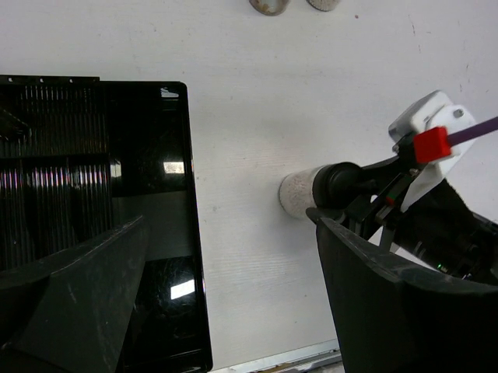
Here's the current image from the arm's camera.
Input: Robot self-check: advance 14 inches in gripper direction; still short of the black slotted tray at x=155, y=155? True or false?
Output: false
Input: Left/right offset of the black slotted tray at x=155, y=155 with respect to the end effector? (in inches)
Output: left by 4.1
